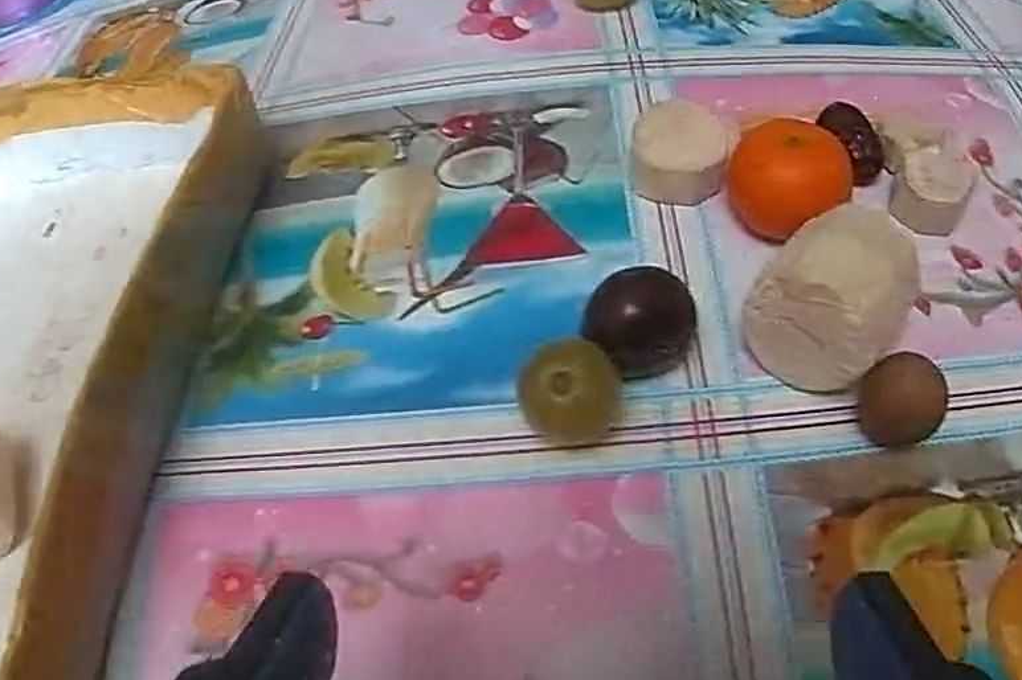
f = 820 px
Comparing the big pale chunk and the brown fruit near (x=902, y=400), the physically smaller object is the brown fruit.
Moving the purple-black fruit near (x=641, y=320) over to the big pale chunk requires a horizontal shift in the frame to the right.
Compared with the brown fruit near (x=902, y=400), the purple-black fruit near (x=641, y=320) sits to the left in the photo.
